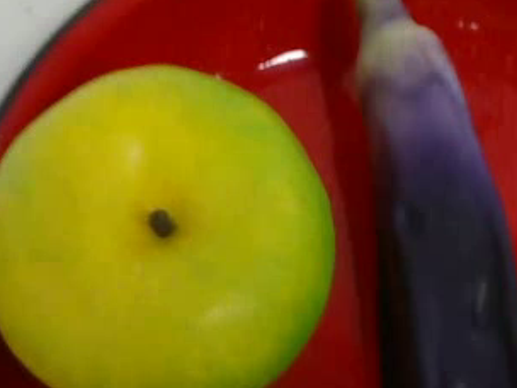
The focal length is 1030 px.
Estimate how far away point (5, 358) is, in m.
0.253
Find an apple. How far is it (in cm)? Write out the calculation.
Pixel: (157, 245)
Edges: (0, 332), (311, 162)
Size in the image = √((311 − 0)² + (332 − 162)²) = 354 px
True size ≈ 7.9 cm
Depth = focal length × true size ÷ size in the image = 1030 × 7.9 ÷ 354 = 23.0 cm
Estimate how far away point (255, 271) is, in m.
0.219
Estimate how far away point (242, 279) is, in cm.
21.8
